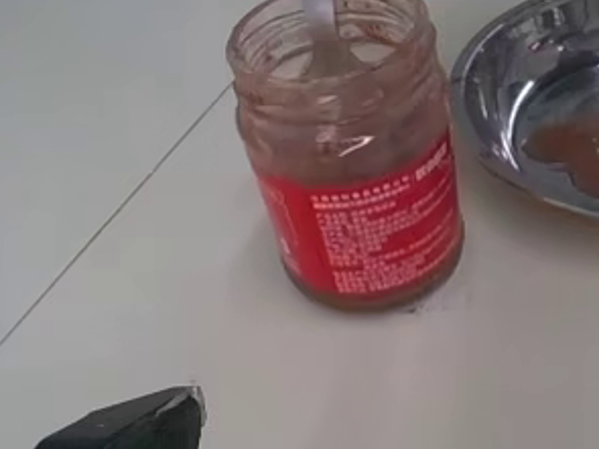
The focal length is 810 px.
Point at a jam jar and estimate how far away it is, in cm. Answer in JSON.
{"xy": [342, 112], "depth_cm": 19.4}
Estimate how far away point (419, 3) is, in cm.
20.3
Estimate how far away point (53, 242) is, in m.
0.289
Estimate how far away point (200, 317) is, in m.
0.255
